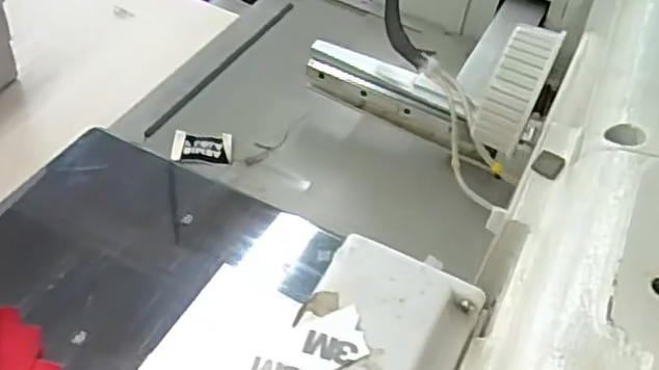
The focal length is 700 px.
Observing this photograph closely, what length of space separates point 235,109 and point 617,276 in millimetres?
480

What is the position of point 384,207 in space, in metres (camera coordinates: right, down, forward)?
(0.043, 0.017, 0.545)

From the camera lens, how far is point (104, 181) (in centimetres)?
55.5

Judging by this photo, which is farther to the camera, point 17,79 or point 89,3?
point 89,3

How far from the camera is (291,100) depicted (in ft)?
2.110

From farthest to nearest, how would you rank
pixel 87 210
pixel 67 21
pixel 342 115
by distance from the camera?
pixel 67 21, pixel 342 115, pixel 87 210

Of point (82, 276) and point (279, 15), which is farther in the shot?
point (279, 15)

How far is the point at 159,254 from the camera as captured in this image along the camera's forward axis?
1.664ft

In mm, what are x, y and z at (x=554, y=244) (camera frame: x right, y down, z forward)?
(72, 19, 222)

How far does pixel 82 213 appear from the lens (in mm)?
528

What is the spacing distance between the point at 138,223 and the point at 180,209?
0.033m

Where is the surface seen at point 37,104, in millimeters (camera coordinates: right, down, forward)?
(-269, -74, 642)

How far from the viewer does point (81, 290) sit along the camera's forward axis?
0.476 meters

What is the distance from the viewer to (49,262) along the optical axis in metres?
0.485

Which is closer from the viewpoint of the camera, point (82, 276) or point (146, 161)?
point (82, 276)

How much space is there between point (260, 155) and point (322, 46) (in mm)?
106

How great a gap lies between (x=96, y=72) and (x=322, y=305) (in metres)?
0.558

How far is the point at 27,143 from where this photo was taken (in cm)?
62.0

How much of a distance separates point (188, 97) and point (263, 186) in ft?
0.464

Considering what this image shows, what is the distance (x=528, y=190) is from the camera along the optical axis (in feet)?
0.811

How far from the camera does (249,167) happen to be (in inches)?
22.86

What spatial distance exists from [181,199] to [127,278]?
0.083 metres

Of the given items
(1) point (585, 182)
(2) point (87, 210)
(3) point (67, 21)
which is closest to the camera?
(1) point (585, 182)
